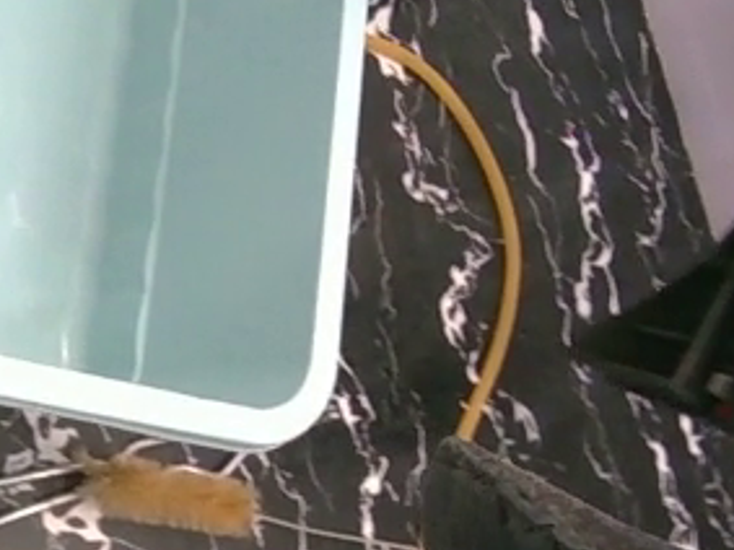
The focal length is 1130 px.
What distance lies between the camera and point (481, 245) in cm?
65.0

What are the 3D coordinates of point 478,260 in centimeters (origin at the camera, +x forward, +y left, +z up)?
(64.6, -5.7, 0.7)

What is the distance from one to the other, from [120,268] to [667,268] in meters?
0.41

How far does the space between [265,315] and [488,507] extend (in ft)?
0.87

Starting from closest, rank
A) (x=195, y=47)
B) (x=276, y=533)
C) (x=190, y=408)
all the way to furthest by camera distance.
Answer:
1. (x=190, y=408)
2. (x=195, y=47)
3. (x=276, y=533)

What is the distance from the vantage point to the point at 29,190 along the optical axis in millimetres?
464

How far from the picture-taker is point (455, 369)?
2.042 ft

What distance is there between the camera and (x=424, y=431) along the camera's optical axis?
600 mm

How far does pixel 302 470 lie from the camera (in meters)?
0.54

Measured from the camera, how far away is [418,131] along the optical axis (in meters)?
0.63

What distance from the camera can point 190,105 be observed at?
0.46 meters

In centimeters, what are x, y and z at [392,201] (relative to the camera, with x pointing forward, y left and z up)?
(61.1, -1.1, 3.9)

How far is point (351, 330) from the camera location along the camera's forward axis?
1.897 feet

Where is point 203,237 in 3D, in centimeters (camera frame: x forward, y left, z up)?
(43.4, 6.4, 1.5)

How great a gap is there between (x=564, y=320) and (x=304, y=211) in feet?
1.07

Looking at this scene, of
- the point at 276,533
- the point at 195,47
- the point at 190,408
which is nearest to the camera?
the point at 190,408

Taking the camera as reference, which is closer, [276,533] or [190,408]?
[190,408]

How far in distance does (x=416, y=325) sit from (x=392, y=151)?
0.305ft

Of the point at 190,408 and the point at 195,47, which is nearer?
the point at 190,408

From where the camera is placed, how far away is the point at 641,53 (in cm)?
77.6

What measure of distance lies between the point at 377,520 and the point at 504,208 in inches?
7.72

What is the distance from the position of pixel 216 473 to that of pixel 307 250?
0.487 ft
